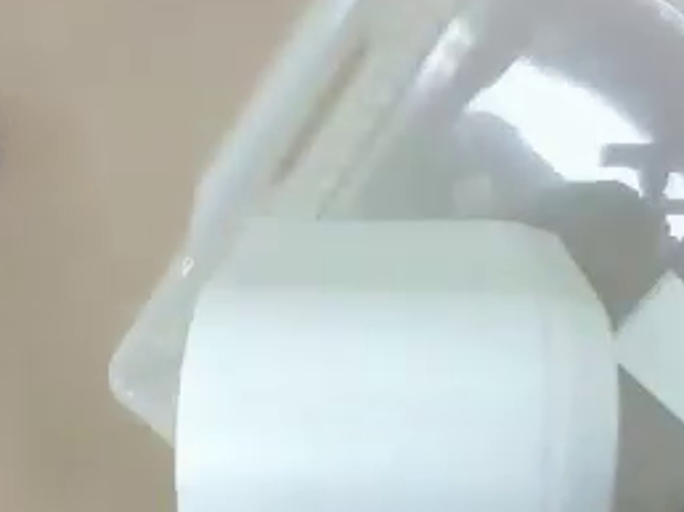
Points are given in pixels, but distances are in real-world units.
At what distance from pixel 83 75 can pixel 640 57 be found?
0.730ft

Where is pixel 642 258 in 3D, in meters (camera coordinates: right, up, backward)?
(0.098, 0.000, -0.306)

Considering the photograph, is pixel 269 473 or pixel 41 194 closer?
pixel 269 473

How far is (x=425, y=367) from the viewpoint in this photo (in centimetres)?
9.2

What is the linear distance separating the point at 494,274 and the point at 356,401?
2.2 centimetres

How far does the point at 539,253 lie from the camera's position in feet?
0.368

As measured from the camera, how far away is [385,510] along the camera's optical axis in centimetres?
9.2

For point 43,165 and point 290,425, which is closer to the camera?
point 290,425

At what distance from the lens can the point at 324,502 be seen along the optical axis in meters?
0.092

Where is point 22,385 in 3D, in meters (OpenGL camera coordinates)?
(-0.147, -0.059, -0.426)

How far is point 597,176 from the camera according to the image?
310 mm

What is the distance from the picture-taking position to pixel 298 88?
13.84 inches

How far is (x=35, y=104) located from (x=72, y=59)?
0.091ft

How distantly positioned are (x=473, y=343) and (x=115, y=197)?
31.7cm

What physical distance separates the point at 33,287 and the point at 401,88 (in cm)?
19.1

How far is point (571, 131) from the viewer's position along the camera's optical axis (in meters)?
0.311

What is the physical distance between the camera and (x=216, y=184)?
14.57 inches

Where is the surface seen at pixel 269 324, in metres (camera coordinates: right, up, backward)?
(-0.007, -0.007, -0.096)

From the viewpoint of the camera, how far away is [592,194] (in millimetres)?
311

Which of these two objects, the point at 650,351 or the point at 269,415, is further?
the point at 650,351

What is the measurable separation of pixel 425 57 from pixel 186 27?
0.098 meters
